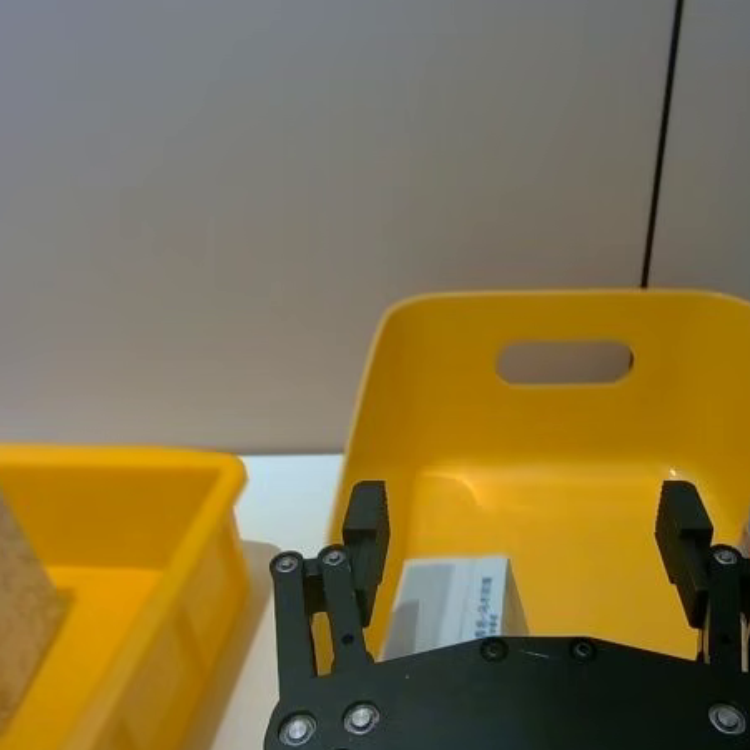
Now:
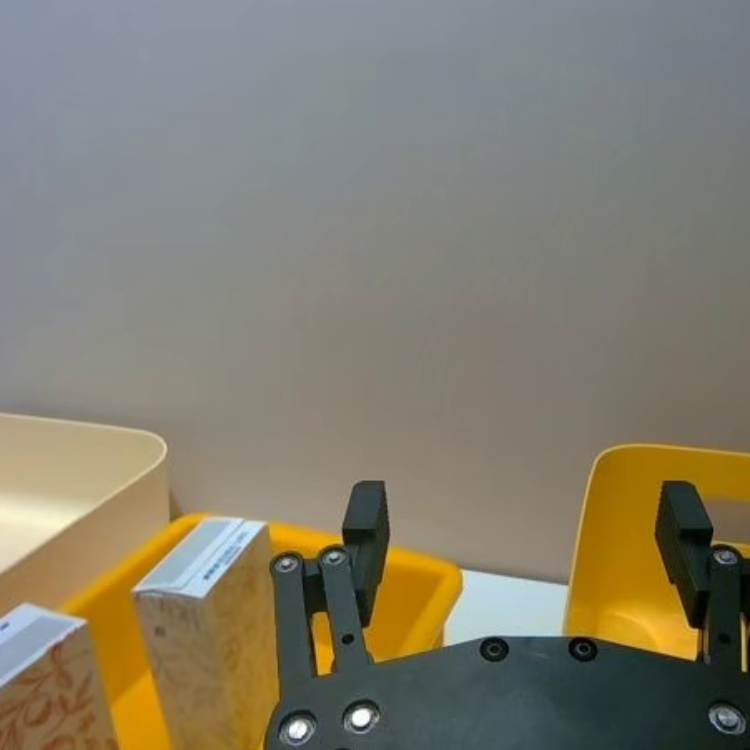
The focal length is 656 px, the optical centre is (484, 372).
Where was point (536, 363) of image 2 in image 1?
[307, 214]
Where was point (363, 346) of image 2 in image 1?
[89, 214]
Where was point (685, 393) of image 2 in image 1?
[478, 232]
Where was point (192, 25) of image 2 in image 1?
out of view
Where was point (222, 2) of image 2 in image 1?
out of view
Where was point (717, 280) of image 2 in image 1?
[498, 97]
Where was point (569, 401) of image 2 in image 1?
[353, 255]
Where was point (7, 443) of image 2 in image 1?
out of view
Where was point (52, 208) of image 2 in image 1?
out of view
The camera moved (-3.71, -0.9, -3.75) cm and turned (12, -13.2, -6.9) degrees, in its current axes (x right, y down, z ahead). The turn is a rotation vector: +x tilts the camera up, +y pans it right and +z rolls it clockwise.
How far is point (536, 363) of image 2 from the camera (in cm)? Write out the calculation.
Match in image 1: (307, 214)
Lens distortion: small
Corrected for the turn = (307, 214) rotated by (-12, 13.2, 6.9) degrees = (476, 347)
Disparity in x = 476 − 536 = -60 px
Pixels from centre = 476 − 484 = -8 px
Depth = (focal length × move right − pixels from centre × move ahead) ÷ disparity = (656 × (-3.71) − (-8) × (-3.75)) ÷ (-60) = (-2433.76 − 30) ÷ (-60) = -2463.76 ÷ (-60) = 41.1 cm
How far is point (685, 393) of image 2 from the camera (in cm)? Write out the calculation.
Match in image 1: (478, 232)
Lens distortion: small
Corrected for the turn = (478, 232) rotated by (-12, 13.2, 6.9) degrees = (639, 379)
Disparity in x = 639 − 685 = -46 px
Pixels from centre = 639 − 484 = 155 px
Depth = (focal length × move right − pixels from centre × move ahead) ÷ disparity = (656 × (-3.71) − 155 × (-3.75)) ÷ (-46) = (-2433.76 − (-581.25)) ÷ (-46) = -1852.51 ÷ (-46) = 40.3 cm
